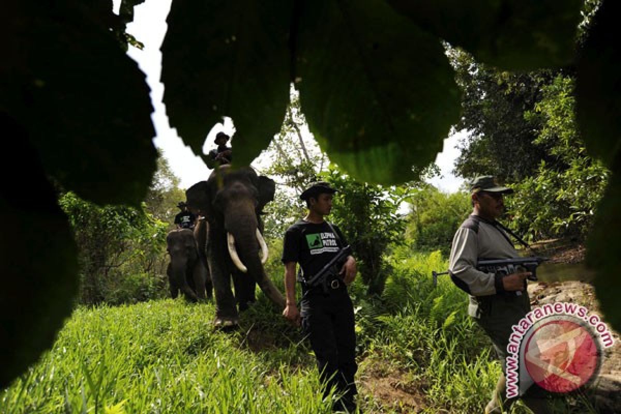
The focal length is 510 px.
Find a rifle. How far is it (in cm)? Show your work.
Pixel: (504, 267)
Endpoints: (431, 273), (549, 259)
Span in the image = √((549 − 431)² + (273 − 259)²) = 119 px
Actual span ≈ 78.5 cm
Distance from the camera = focal length × actual span / span in the image = 510 × 78.5 / 119 = 336.4 cm
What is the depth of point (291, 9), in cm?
124.6
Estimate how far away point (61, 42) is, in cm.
116.3
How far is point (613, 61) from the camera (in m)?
1.133
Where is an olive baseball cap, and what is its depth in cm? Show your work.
Pixel: (489, 186)
Endpoints: (472, 181), (512, 190)
Span in the image = √((512 − 472)² + (190 − 181)²) = 41 px
Actual span ≈ 28.5 cm
Distance from the camera = focal length × actual span / span in the image = 510 × 28.5 / 41 = 354.5 cm
